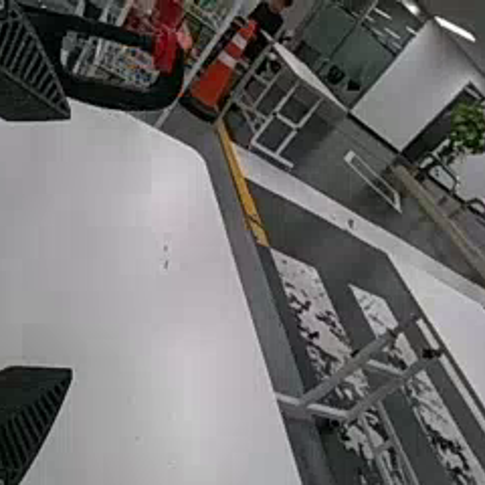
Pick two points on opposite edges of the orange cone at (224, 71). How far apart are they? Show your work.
Real span ~ 77.4 cm
Edge pixels: (196, 112), (255, 28)
Apparent span = sqrt((255 - 196)**2 + (112 - 28)**2) = 103 px
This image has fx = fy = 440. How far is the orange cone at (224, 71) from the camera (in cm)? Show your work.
Depth = focal length * real span / apparent span = 440 * 77.4 / 103 = 330.6 cm
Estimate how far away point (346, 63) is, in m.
6.79
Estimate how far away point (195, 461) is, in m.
0.42
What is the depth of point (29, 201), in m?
0.54
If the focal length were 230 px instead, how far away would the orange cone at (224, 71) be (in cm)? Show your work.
Depth = focal length * real span / apparent span = 230 * 77.4 / 103 = 172.8 cm
